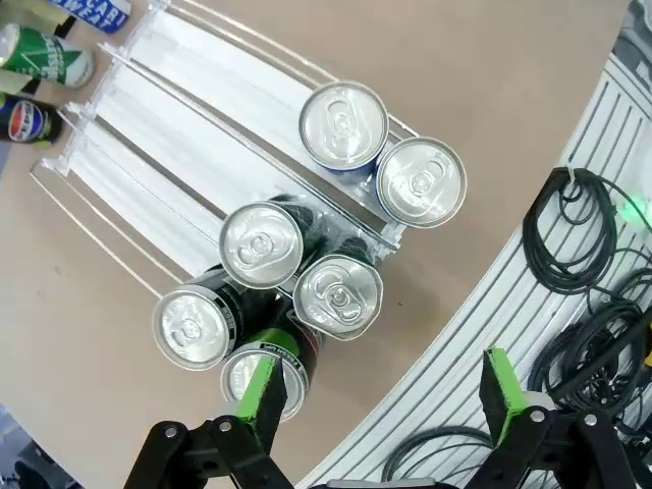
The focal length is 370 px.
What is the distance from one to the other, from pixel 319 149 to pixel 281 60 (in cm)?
18.9

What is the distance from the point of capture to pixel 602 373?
0.449 metres

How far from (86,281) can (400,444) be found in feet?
1.683

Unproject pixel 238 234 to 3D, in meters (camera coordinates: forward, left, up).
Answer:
(0.212, 0.050, 0.007)

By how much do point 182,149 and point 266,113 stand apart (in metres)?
0.093

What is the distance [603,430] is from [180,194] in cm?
37.1

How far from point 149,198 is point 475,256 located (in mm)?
336

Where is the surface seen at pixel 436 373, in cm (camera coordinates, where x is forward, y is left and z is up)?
(50.2, -16.4, -18.5)

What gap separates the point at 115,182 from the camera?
0.358 metres

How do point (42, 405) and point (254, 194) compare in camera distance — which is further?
point (42, 405)

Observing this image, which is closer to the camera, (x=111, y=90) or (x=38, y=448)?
(x=111, y=90)

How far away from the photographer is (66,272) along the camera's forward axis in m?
0.386

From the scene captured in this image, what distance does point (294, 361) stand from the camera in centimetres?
21.6

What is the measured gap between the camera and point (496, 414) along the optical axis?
4.04 inches

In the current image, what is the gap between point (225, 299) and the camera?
8.82 inches

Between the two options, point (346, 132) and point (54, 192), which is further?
point (54, 192)

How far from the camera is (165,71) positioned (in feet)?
1.112

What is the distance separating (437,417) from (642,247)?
1.440ft

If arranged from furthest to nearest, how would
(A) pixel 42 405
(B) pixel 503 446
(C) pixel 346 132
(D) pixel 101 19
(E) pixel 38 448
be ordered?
(E) pixel 38 448, (A) pixel 42 405, (D) pixel 101 19, (C) pixel 346 132, (B) pixel 503 446

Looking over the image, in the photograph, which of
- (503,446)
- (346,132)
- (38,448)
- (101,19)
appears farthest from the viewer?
(38,448)

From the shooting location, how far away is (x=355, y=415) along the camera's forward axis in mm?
370

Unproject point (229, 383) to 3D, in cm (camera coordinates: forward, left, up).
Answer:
(22.1, 6.1, -8.8)

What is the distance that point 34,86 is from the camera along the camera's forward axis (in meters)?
0.354
